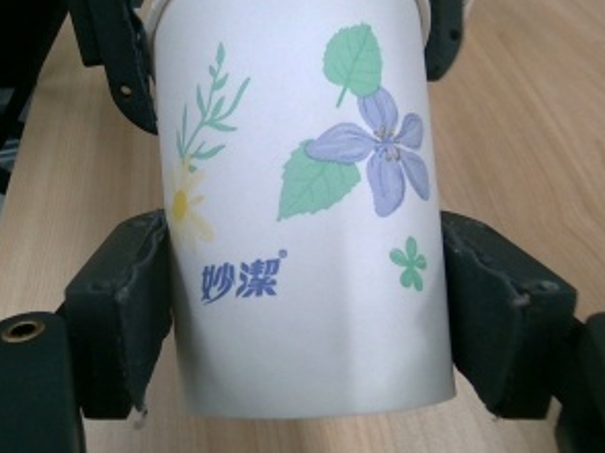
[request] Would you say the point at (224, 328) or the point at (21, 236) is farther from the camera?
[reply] the point at (21, 236)
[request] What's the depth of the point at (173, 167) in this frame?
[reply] 3.2 inches
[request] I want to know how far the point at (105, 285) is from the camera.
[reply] 2.5 inches
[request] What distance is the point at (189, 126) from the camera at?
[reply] 3.1 inches
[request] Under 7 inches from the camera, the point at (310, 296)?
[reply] yep
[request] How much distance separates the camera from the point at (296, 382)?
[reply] 2.8 inches
